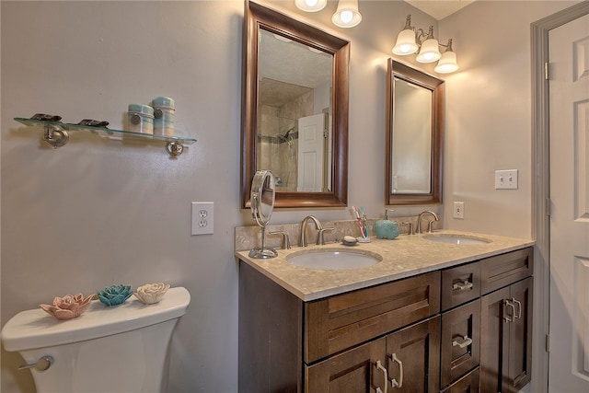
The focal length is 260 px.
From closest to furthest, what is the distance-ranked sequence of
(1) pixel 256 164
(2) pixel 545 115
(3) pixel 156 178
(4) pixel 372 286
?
(4) pixel 372 286
(3) pixel 156 178
(1) pixel 256 164
(2) pixel 545 115

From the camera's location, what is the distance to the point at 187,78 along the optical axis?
1.00 meters

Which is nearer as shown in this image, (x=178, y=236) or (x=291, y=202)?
(x=178, y=236)

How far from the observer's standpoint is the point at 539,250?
1.38m

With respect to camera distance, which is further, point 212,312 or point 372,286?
point 212,312

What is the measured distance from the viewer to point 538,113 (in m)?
1.39

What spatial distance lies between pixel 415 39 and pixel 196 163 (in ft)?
4.77

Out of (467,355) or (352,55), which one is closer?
(467,355)

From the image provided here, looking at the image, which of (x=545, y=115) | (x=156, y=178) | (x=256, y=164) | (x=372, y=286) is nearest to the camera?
(x=372, y=286)

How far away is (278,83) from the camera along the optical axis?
47.4 inches

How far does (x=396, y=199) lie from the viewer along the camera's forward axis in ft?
5.24

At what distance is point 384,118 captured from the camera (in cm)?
157

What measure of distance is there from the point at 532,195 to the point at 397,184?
69cm

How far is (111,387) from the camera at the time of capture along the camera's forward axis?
0.72 meters

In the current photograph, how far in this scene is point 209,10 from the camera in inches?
41.0

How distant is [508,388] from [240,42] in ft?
6.64

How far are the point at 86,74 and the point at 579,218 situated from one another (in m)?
2.17

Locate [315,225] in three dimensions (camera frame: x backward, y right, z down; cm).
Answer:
(-127, 10, 14)

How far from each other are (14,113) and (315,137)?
1080 millimetres

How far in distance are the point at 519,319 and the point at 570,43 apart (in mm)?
1403

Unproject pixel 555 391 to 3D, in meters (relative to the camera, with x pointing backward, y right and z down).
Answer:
(-1.33, 1.34, 1.00)

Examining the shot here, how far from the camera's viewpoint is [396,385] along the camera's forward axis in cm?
81

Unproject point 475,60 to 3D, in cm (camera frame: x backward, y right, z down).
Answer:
(-168, 117, -88)
